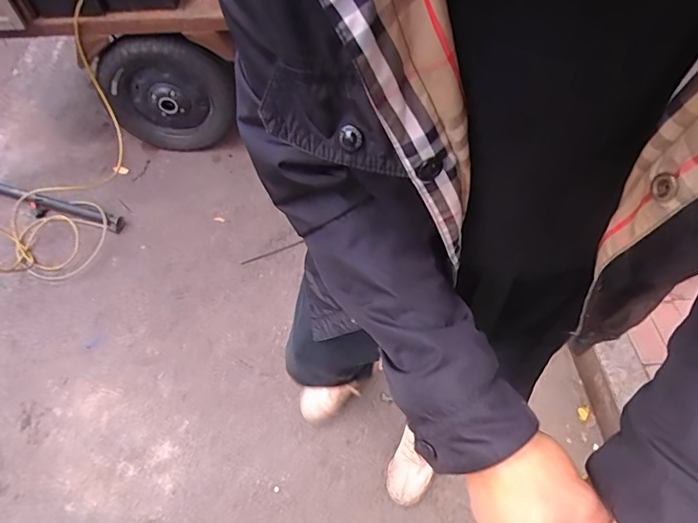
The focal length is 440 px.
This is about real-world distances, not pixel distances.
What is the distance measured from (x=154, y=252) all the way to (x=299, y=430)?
826mm

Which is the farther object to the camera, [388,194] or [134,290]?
[134,290]

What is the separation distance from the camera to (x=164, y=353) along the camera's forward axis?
1.358 m

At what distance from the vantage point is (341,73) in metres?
0.237

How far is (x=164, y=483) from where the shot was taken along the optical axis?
45.52 inches

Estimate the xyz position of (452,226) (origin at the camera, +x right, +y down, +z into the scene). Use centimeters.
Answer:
(6.7, -2.2, 28.6)

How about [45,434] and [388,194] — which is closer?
[388,194]

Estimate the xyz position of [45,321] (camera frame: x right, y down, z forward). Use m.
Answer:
(-0.935, 0.184, 1.363)

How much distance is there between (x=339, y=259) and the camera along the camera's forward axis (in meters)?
0.343

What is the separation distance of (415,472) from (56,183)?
1.525 meters

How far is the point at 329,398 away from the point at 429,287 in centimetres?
93.7

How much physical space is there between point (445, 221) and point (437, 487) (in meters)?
1.143

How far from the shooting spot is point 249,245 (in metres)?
1.601

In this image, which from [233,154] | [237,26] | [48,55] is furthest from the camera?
[48,55]

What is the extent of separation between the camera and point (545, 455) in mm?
308

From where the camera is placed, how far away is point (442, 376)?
312 millimetres

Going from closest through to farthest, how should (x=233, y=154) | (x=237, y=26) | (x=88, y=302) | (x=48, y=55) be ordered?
(x=237, y=26) → (x=88, y=302) → (x=233, y=154) → (x=48, y=55)

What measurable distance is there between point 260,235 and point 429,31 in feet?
4.853

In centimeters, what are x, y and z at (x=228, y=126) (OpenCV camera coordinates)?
(-51.2, -57.1, 187.5)

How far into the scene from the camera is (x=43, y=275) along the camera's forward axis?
144.2 centimetres

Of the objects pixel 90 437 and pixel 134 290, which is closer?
pixel 90 437

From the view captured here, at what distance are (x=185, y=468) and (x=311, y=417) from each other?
35.6cm

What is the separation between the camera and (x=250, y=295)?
58.92 inches
